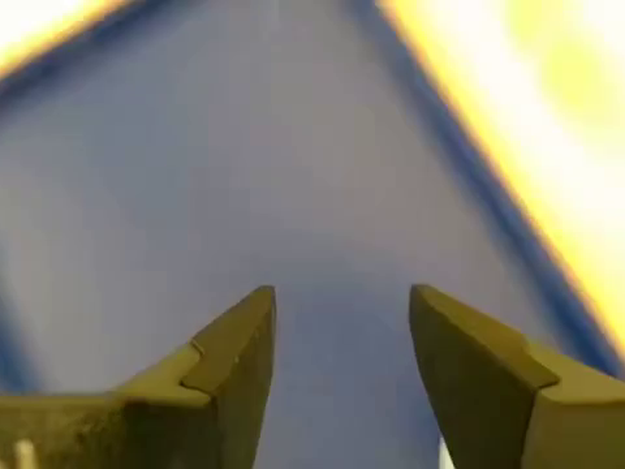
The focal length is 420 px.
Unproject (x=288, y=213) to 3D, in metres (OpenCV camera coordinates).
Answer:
(-0.015, -0.014, 0.264)

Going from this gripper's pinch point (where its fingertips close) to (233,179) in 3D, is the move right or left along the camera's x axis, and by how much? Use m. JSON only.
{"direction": "left", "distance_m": 0.061}

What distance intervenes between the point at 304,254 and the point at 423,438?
5.05 inches

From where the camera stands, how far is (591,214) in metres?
0.256

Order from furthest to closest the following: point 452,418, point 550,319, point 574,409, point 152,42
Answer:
point 152,42 > point 550,319 > point 452,418 > point 574,409

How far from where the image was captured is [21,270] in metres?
0.277

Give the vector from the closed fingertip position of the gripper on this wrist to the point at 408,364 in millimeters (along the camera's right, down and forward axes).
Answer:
(47, 58, 140)

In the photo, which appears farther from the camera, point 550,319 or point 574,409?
point 550,319

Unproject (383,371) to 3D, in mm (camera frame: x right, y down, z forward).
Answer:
(42, 81, 250)

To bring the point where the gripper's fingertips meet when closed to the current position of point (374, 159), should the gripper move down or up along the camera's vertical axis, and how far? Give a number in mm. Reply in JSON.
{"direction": "up", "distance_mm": 66}

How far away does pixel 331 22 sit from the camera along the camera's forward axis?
278 mm

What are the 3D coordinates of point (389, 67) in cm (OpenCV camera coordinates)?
(5.1, -10.9, 27.4)

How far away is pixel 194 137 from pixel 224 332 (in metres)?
0.226

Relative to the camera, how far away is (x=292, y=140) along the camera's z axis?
0.272 metres

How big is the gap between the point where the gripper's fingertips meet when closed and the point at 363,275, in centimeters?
15.0

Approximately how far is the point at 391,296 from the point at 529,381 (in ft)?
0.631

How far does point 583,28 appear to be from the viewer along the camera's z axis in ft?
0.889

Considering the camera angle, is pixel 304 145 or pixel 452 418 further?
pixel 304 145

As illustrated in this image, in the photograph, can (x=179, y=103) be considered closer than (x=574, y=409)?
No

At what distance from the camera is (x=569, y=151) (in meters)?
0.262

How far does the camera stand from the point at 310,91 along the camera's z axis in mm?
276

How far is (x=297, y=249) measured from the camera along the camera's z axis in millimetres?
262

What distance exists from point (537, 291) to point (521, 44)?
0.521 ft

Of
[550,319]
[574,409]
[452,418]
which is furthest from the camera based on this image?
[550,319]

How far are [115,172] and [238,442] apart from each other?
0.833ft

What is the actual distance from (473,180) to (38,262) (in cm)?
28.7

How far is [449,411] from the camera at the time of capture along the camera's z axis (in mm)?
93
